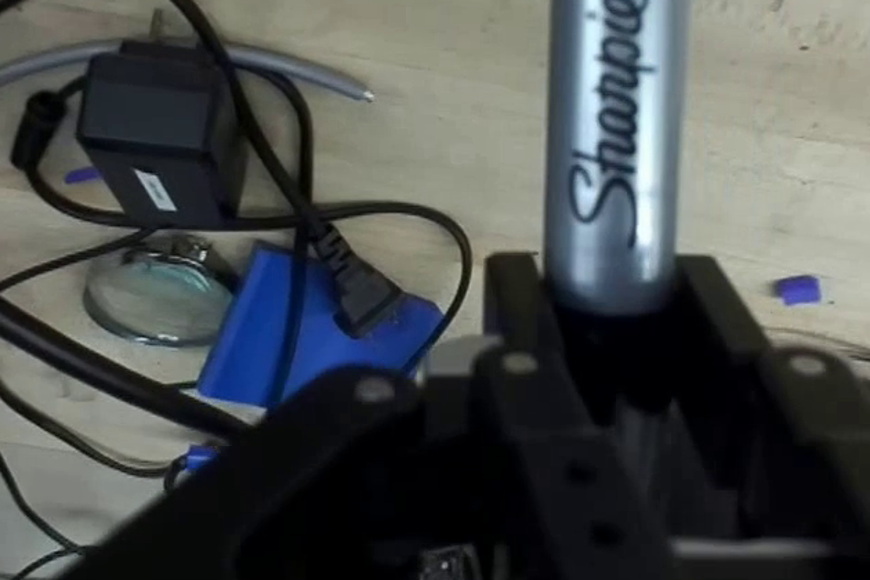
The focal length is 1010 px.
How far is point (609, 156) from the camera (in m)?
0.148
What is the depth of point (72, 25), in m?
0.319
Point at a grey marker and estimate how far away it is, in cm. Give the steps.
Pixel: (622, 36)
Opposite edges: (551, 13), (688, 18)
Size in pixels = √((688 − 551)² + (18 − 13)²) = 137 px
Real size ≈ 2.0 cm
Distance from the camera = focal length × real size ÷ size in pixels = 1010 × 2.0 ÷ 137 = 14.7 cm
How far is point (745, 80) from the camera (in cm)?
32.0
